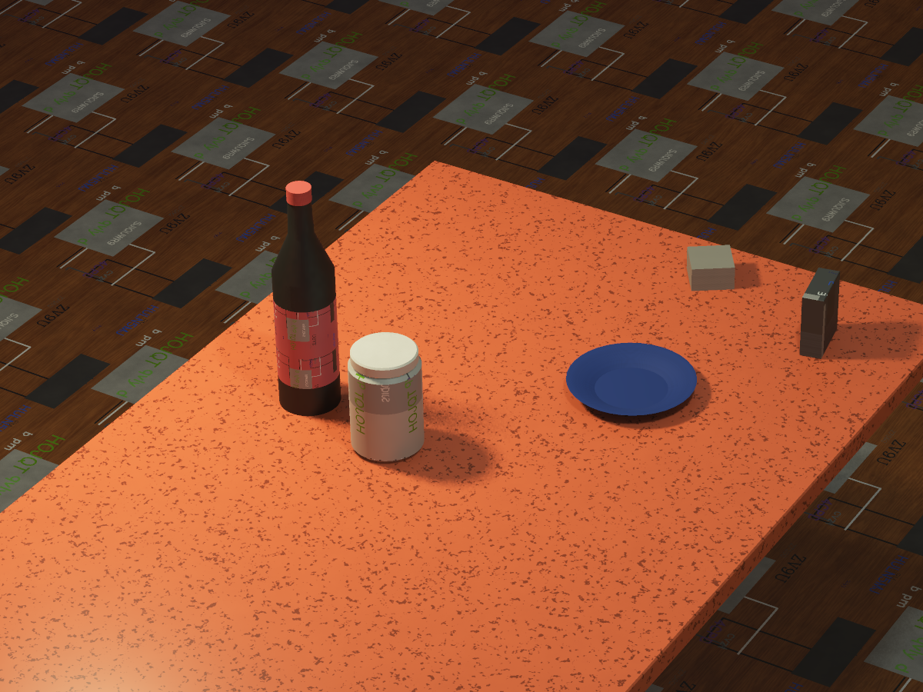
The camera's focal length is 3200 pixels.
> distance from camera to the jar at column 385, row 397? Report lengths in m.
3.75
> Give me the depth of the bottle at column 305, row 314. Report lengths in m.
3.81
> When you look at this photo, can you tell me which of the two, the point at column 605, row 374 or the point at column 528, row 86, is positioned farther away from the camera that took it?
point at column 528, row 86
